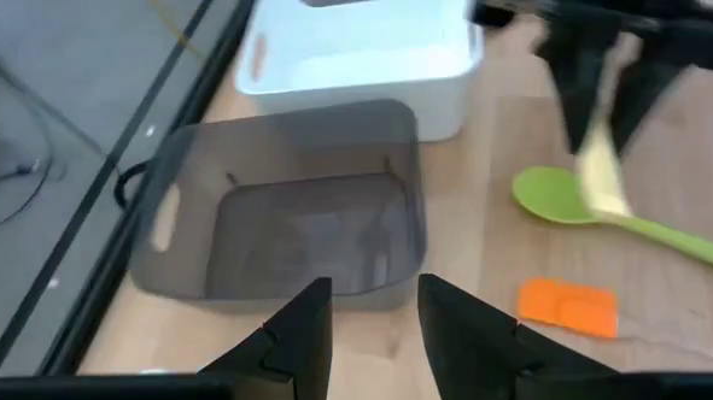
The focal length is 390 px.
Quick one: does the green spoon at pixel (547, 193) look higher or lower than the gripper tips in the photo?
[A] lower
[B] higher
B
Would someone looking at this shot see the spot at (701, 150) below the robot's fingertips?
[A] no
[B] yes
A
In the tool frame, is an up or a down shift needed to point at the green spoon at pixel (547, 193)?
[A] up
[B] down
B
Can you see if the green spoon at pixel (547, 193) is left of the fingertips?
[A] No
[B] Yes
A
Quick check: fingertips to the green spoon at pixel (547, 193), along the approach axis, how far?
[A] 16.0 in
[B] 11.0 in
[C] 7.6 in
C
